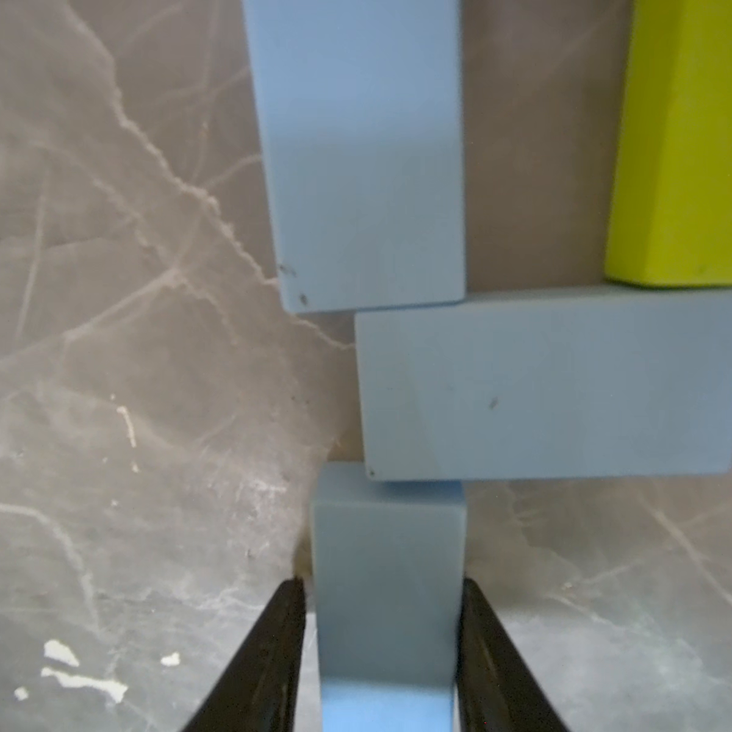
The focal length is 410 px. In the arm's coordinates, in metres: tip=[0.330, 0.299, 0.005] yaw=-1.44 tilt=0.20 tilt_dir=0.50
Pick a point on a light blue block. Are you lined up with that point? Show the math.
Light blue block: at (390, 570)
Spot straight below the gripper: (370, 603)
Offset right in the picture ≈ 0.005 m
Offset up in the picture ≈ 0.020 m
Picture right, in the arm's axes = (cos(yaw), sin(yaw)) = (cos(-1.44), sin(-1.44)) = (0.130, -0.991)
Picture up, in the arm's axes = (-sin(yaw), cos(yaw)) = (0.991, 0.130)
Move = offset right · picture right + offset up · picture up = 0.005 · (0.130, -0.991) + 0.020 · (0.991, 0.130) = (0.020, -0.002) m
Goal = tip + move = (0.330, 0.299) + (0.020, -0.002) = (0.350, 0.297) m
Distance to move = √(0.020² + (-0.002)²) = 0.02010 m
Lined up (within 0.02 m)? 0.02010 ≥ 0.02, so no
